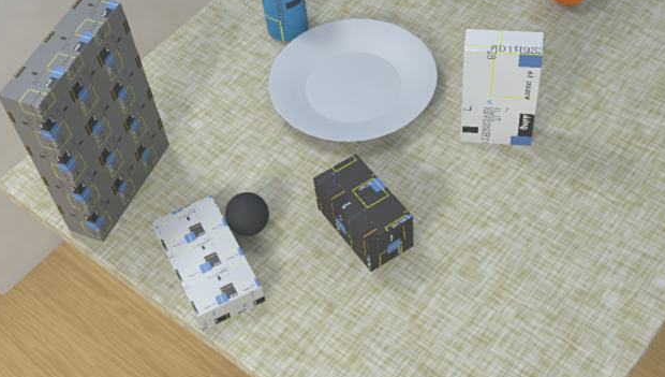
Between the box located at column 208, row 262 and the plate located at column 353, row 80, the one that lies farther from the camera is the plate.
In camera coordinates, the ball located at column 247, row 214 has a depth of 1.25 m.
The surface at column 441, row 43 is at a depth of 1.49 m.
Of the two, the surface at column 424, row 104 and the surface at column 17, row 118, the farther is the surface at column 424, row 104.
